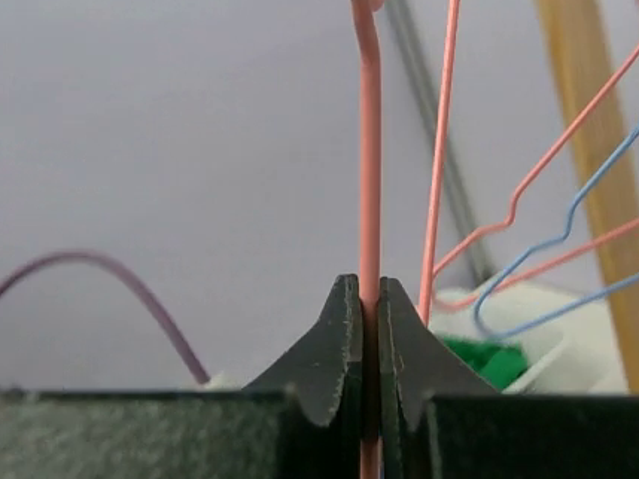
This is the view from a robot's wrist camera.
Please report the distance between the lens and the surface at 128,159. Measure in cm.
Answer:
Around 82.0 cm.
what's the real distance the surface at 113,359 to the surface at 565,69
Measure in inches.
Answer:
Around 28.2 in.
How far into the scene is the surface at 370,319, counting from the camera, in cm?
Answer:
Around 11.8 cm.
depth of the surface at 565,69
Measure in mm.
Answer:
Around 387 mm.
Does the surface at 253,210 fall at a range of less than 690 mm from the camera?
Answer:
Nope.
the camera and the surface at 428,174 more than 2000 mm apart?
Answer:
Nope.
